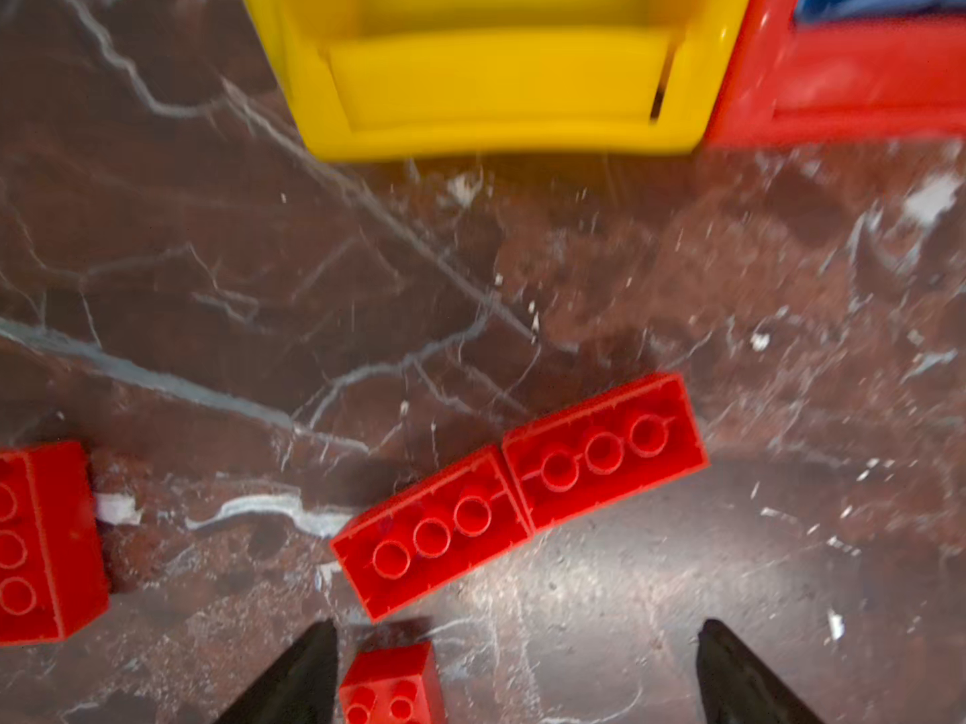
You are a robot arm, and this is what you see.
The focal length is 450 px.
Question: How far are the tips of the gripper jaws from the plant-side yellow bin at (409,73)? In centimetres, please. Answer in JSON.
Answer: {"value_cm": 13.8}

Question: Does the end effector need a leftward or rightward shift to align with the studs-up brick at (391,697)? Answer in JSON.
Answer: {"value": "left"}

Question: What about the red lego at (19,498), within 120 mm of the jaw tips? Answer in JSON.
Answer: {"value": false}

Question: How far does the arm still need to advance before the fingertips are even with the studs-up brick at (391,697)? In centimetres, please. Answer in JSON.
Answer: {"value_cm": 4.0}

